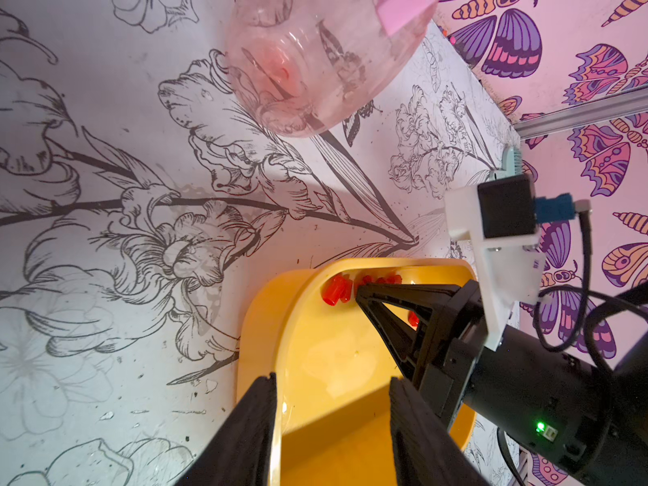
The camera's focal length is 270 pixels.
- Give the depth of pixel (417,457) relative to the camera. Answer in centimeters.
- 6.7 cm
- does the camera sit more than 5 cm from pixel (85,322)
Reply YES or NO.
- YES
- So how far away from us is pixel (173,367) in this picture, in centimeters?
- 15.2 cm
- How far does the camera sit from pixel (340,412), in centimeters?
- 22.9 cm
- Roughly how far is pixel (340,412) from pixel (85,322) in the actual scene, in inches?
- 7.3 in
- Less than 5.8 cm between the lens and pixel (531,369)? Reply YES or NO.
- NO
